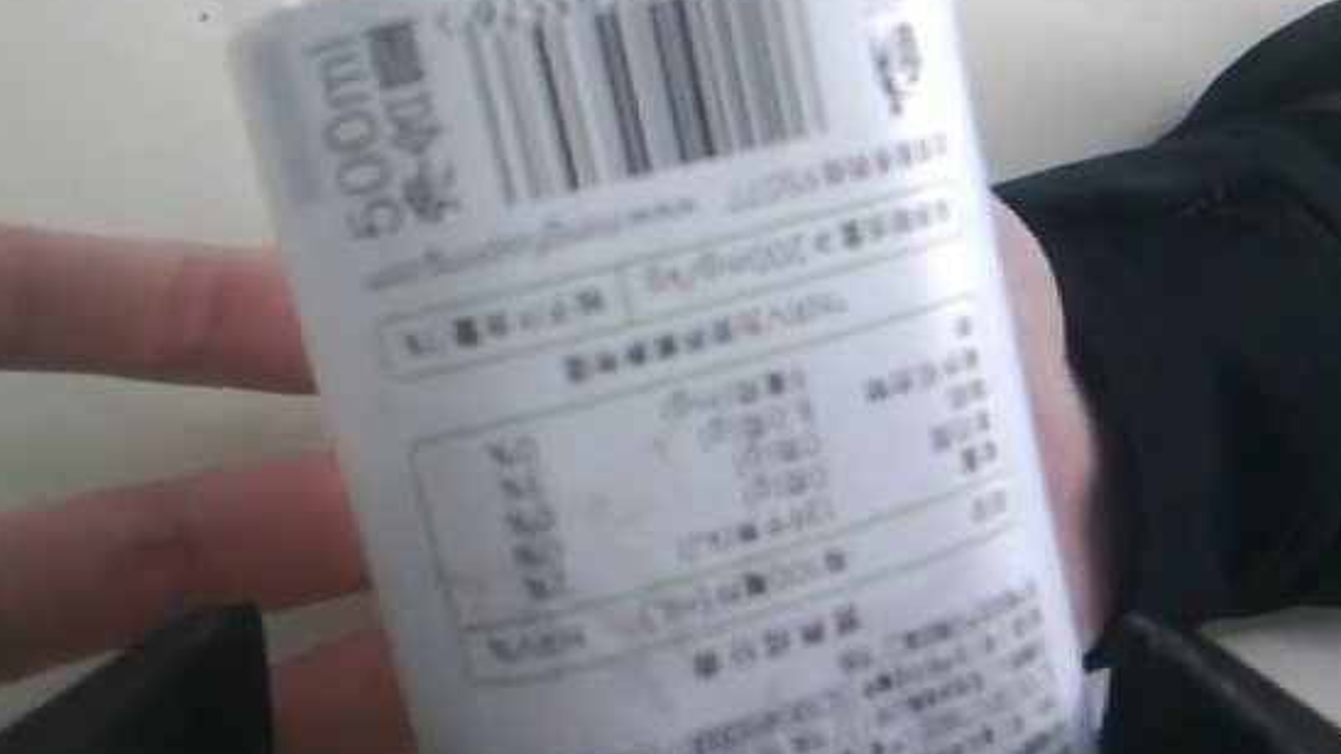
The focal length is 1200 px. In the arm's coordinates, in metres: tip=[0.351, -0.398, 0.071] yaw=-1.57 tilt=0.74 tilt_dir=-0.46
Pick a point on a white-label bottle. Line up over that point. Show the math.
White-label bottle: pixel (612, 138)
Where the gripper would land: (705, 699)
Error right in the picture ≈ -0.026 m
Error up in the picture ≈ 0.033 m
Picture right, in the arm's axes = (cos(yaw), sin(yaw)) = (cos(-1.57), sin(-1.57)) = (0.001, -1.000)
Picture up, in the arm's axes = (-sin(yaw), cos(yaw)) = (1.000, 0.001)
Move = error right * picture right + error up * picture up = -0.026 * (0.001, -1.000) + 0.033 * (1.000, 0.001) = (0.033, 0.026) m
New position = tip + move = (0.351, -0.398) + (0.033, 0.026) = (0.384, -0.372) m
Distance to move = sqrt(0.033^2 + 0.026^2) = 0.042 m
Already lined up (within 0.02 m)? 0.042 >= 0.02, so no
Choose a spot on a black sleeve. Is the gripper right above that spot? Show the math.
Black sleeve: pixel (1266, 272)
Where the gripper would land: (705, 699)
Error right in the picture ≈ 0.110 m
Error up in the picture ≈ 0.070 m
Picture right, in the arm's axes = (cos(yaw), sin(yaw)) = (cos(-1.57), sin(-1.57)) = (0.001, -1.000)
Picture up, in the arm's axes = (-sin(yaw), cos(yaw)) = (1.000, 0.001)
Move = error right * picture right + error up * picture up = 0.110 * (0.001, -1.000) + 0.070 * (1.000, 0.001) = (0.070, -0.110) m
New position = tip + move = (0.351, -0.398) + (0.070, -0.110) = (0.421, -0.508) m
Distance to move = sqrt(0.070^2 + (-0.110)^2) = 0.130 m
Lined up (within 0.02 m)? 0.130 >= 0.02, so no
